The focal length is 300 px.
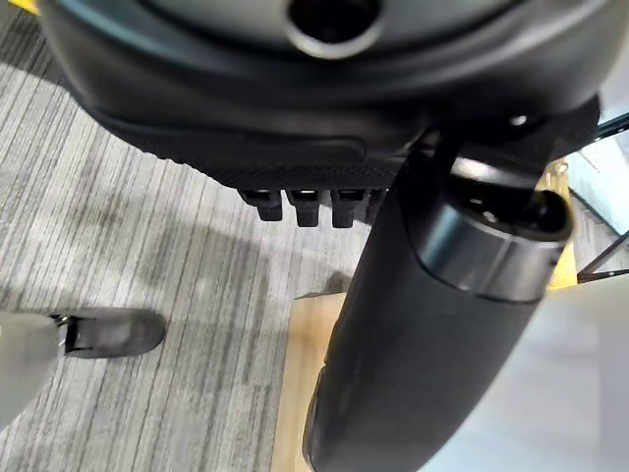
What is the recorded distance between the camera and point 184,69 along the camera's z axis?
0.160 ft

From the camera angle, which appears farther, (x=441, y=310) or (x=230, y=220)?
(x=230, y=220)

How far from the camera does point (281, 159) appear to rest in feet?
0.232

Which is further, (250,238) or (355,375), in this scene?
(250,238)

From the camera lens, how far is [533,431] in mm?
205

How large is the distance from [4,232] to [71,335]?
0.174 meters

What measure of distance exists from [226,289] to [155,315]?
0.374 ft

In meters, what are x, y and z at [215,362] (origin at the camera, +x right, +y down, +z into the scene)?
(-0.193, 0.195, 0.507)

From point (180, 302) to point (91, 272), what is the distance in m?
0.133

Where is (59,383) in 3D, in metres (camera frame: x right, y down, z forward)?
(-0.378, 0.190, 0.413)

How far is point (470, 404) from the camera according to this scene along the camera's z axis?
3.39 inches

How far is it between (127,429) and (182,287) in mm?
219

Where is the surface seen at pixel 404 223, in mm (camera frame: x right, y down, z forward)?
(18, -6, 72)

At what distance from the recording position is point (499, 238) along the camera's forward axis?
0.062 m

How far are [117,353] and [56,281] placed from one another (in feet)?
0.448

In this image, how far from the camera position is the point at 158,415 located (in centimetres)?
46.3

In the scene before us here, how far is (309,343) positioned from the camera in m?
0.554

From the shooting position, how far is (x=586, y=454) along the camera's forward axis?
17.4 centimetres

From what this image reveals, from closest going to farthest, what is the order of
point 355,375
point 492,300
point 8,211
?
point 492,300 < point 355,375 < point 8,211

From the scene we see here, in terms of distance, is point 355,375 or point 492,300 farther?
point 355,375

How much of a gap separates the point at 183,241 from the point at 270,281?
0.553ft

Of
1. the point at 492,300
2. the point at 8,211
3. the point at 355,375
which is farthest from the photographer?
the point at 8,211

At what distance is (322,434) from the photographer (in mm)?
102
